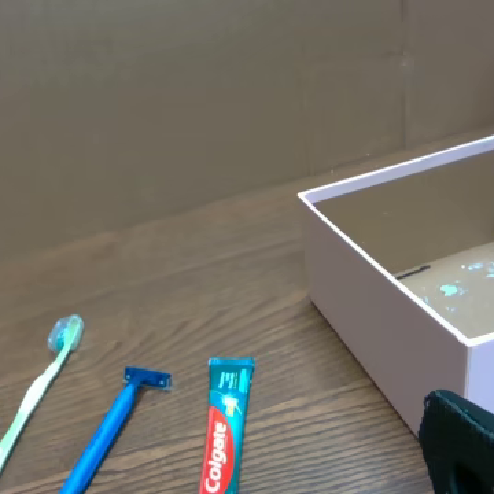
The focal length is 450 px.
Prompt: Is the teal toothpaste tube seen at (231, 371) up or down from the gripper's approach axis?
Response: Down.

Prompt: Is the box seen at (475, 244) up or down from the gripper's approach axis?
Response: Down.

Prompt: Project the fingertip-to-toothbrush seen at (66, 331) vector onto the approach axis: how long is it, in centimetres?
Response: 26.8 cm.

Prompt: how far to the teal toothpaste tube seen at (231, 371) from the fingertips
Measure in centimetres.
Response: 24.4 cm.

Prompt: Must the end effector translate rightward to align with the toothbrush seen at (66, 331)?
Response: No.

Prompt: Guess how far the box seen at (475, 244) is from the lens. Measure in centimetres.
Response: 40.5 cm.

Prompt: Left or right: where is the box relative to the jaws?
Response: Right.

